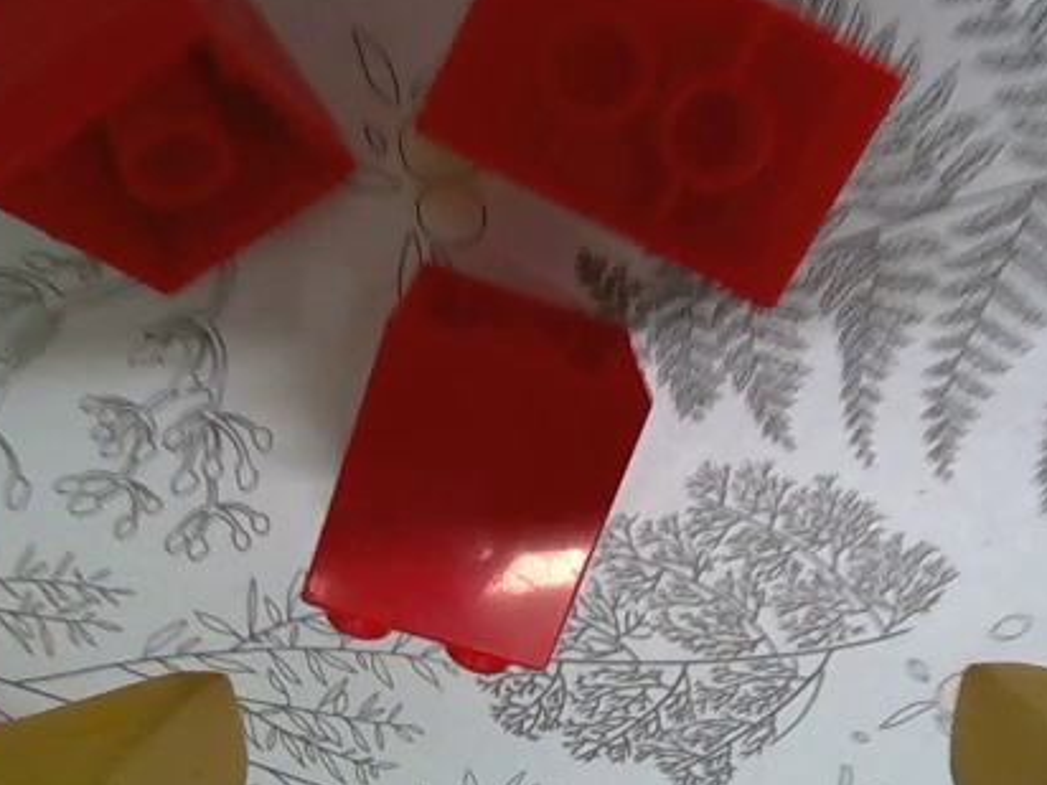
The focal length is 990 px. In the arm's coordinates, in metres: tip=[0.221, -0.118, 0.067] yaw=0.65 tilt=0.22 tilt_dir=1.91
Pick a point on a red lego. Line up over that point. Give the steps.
Red lego: pixel (176, 92)
Spot straight below the gripper: (584, 581)
Gap right in the image ≈ -0.046 m
Gap up in the image ≈ 0.057 m
Image right, in the arm's axes = (cos(yaw), sin(yaw)) = (cos(0.65), sin(0.65)) = (0.796, 0.605)
Image up, in the arm's axes = (-sin(yaw), cos(yaw)) = (-0.605, 0.796)
Move = gap right × image right + gap up × image up = -0.046 × (0.796, 0.605) + 0.057 × (-0.605, 0.796) = (-0.071, 0.018) m
Goal = tip + move = (0.221, -0.118) + (-0.071, 0.018) = (0.150, -0.100) m
Distance to move = √((-0.071)² + 0.018²) = 0.073 m
Lined up already (within 0.02 m)? 0.073 ≥ 0.02, so no
